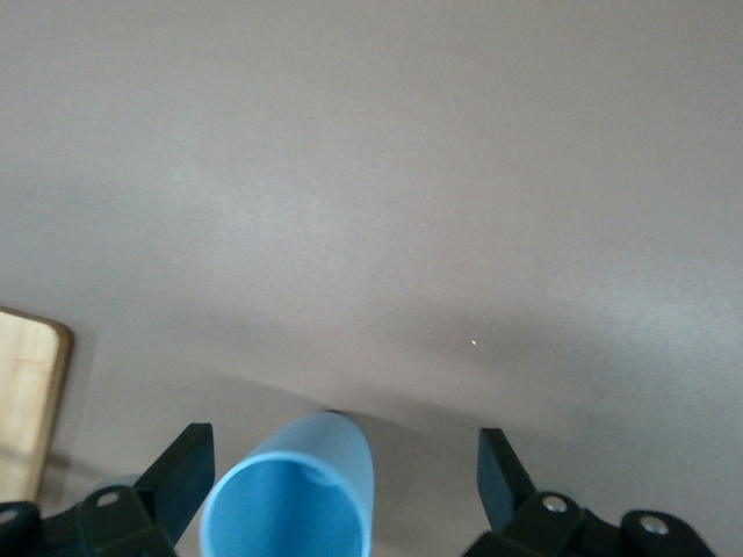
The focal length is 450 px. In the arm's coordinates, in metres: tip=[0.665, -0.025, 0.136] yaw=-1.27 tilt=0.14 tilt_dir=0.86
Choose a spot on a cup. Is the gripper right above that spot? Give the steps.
Cup: pixel (291, 492)
Going straight down, the gripper lands at: (375, 381)
Error right in the image ~ -0.053 m
Error up in the image ~ -0.066 m
Image right, in the arm's axes = (cos(yaw), sin(yaw)) = (cos(-1.27), sin(-1.27)) = (0.296, -0.955)
Image up, in the arm's axes = (-sin(yaw), cos(yaw)) = (0.955, 0.296)
Move = error right * image right + error up * image up = -0.053 * (0.296, -0.955) + (-0.066) * (0.955, 0.296) = (-0.079, 0.031) m
Goal = tip + move = (0.665, -0.025) + (-0.079, 0.031) = (0.586, 0.006) m
Length of the move = sqrt((-0.079)**2 + 0.031**2) = 0.085 m
Lined up (within 0.02 m)? 0.085 >= 0.02, so no
